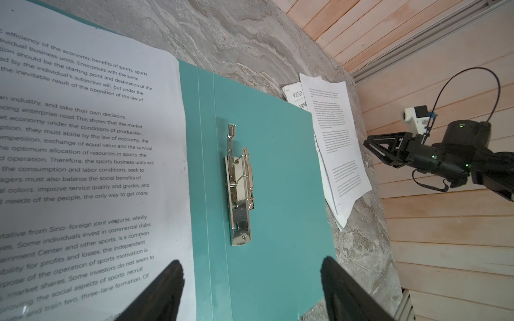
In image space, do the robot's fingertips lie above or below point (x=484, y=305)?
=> above
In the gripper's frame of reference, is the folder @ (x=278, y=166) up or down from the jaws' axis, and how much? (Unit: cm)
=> down by 4.0
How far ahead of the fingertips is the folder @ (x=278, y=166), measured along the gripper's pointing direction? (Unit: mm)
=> 188
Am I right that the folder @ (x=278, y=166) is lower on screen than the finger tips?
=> no
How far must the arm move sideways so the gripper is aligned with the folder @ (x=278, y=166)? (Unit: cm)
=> right by 4.4
